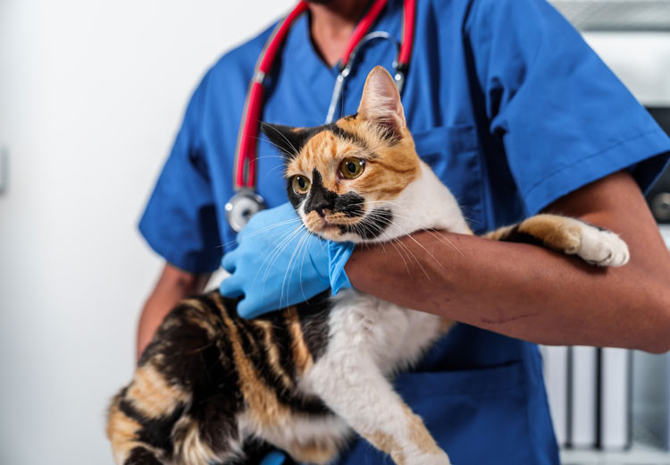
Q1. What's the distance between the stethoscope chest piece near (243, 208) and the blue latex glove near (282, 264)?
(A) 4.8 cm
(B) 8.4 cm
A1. (B)

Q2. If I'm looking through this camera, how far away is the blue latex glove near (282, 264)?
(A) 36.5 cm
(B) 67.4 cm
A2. (B)

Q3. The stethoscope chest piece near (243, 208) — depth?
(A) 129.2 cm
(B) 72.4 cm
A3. (B)

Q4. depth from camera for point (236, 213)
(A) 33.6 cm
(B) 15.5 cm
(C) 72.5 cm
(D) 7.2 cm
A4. (C)

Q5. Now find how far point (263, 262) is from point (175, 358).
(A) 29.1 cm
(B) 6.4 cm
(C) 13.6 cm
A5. (C)

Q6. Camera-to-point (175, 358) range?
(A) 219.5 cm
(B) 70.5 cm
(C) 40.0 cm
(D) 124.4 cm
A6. (B)

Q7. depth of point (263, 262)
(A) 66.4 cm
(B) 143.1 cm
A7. (A)

